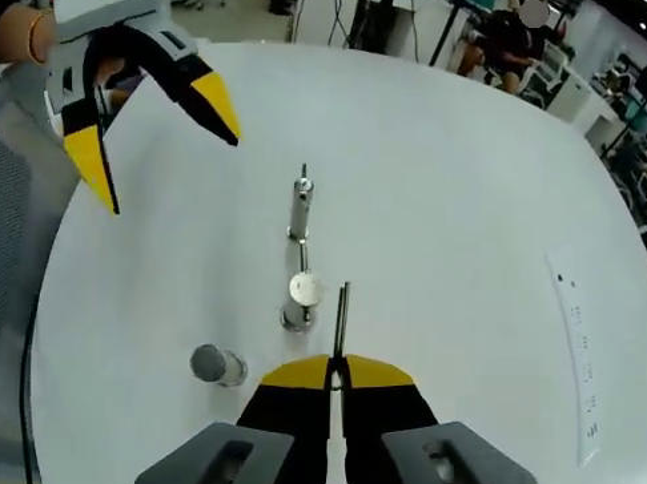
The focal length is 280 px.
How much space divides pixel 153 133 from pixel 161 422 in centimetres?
30.2

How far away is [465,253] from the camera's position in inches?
10.22

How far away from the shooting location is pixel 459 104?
0.42 metres

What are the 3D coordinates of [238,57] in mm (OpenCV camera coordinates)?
(-142, -307, 384)

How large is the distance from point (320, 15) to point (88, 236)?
191.3 cm

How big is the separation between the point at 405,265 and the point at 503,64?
7.430 ft

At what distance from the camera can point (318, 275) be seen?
22.5 centimetres

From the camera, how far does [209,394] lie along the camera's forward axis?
16.7cm

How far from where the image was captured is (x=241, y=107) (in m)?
0.32

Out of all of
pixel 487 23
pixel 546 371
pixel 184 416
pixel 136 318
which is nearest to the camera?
pixel 184 416

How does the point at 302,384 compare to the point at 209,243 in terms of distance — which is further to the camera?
the point at 209,243

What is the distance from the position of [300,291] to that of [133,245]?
0.17 meters

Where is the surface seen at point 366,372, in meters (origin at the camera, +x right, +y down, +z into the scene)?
(0.016, 0.048, 0.095)

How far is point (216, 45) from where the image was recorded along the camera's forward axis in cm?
40.4

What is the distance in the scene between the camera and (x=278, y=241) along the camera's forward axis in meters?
0.23

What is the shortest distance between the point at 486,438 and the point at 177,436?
0.814 ft

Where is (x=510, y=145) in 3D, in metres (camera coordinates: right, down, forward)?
(0.324, -0.163, 0.389)

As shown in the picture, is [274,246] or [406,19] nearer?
[274,246]

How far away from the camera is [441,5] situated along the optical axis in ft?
4.08

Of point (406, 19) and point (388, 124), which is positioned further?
point (406, 19)

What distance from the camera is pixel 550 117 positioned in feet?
1.79

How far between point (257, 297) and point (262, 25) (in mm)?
3142

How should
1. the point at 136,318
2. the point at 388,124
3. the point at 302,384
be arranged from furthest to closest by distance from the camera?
the point at 388,124 → the point at 136,318 → the point at 302,384
